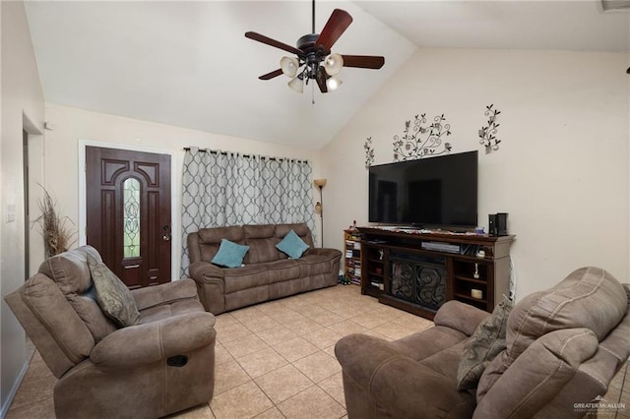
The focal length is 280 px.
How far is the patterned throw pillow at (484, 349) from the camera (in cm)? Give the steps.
Opposite edges: (513, 306), (456, 383)
Physical size ≈ 41.1 cm
Size in the image = √((513 − 456)² + (383 − 306)²) = 96 px
Depth = focal length × physical size / size in the image = 280 × 41.1 / 96 = 119.9 cm
